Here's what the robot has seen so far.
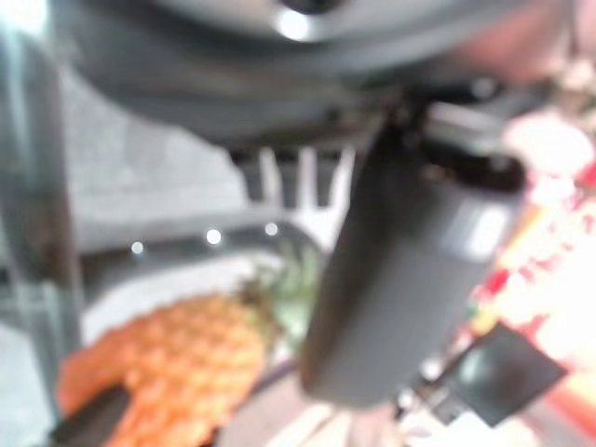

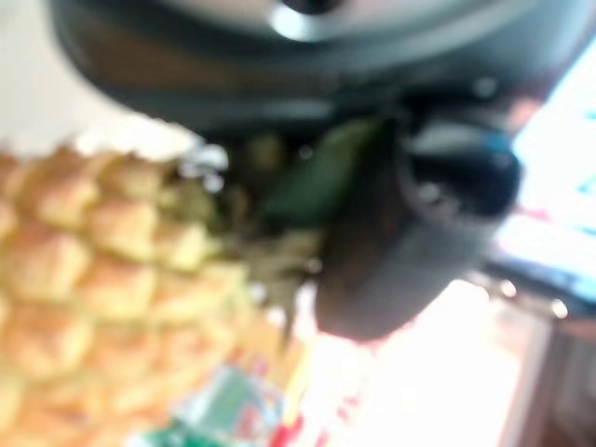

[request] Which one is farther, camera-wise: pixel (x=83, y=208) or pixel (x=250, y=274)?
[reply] Of pixel (x=83, y=208) and pixel (x=250, y=274), the one farther from the camera is pixel (x=250, y=274).
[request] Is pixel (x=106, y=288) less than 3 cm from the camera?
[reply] nope
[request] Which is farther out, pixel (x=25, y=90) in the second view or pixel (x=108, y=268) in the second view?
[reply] Of pixel (x=25, y=90) in the second view and pixel (x=108, y=268) in the second view, the one sitting further away is pixel (x=25, y=90) in the second view.
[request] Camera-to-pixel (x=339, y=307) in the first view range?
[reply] Pixel (x=339, y=307) in the first view lies at roughly 7 cm from the camera.
